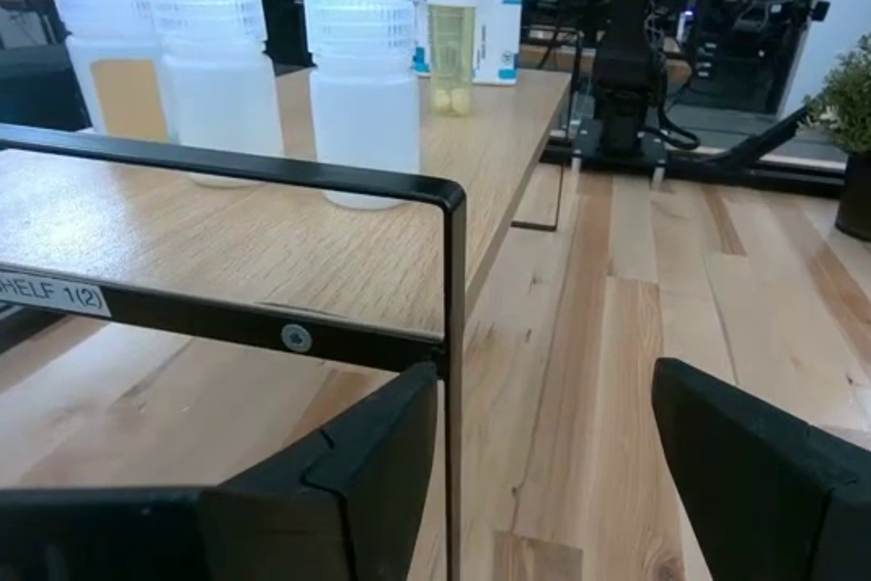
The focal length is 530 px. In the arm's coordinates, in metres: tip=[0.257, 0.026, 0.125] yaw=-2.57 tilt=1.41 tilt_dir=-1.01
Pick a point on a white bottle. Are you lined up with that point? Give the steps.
White bottle: pixel (358, 26)
Where the gripper would land if lowered straight down: below the picture
Offset right in the picture ≈ -0.052 m
Offset up in the picture ≈ 0.074 m
Picture right, in the arm's axes = (cos(yaw), sin(yaw)) = (cos(-2.57), sin(-2.57)) = (-0.841, -0.541)
Picture up, in the arm's axes = (-sin(yaw), cos(yaw)) = (0.541, -0.841)
Move = offset right · picture right + offset up · picture up = -0.052 · (-0.841, -0.541) + 0.074 · (0.541, -0.841) = (0.084, -0.034) m
New position = tip + move = (0.257, 0.026) + (0.084, -0.034) = (0.341, -0.008) m
Distance to move = √(0.084² + (-0.034)²) = 0.091 m
Lined up (within 0.02 m)? 0.091 ≥ 0.02, so no
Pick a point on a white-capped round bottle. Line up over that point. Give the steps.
White-capped round bottle: pixel (111, 41)
Where the gripper would land if lowered straight down: below the picture
Offset right in the picture ≈ -0.149 m
Offset up in the picture ≈ 0.115 m
Picture right, in the arm's axes = (cos(yaw), sin(yaw)) = (cos(-2.57), sin(-2.57)) = (-0.841, -0.541)
Picture up, in the arm's axes = (-sin(yaw), cos(yaw)) = (0.541, -0.841)
Move = offset right · picture right + offset up · picture up = -0.149 · (-0.841, -0.541) + 0.115 · (0.541, -0.841) = (0.188, -0.016) m
New position = tip + move = (0.257, 0.026) + (0.188, -0.016) = (0.445, 0.010) m
Distance to move = √(0.188² + (-0.016)²) = 0.189 m
Lined up already (within 0.02 m)? 0.189 ≥ 0.02, so no
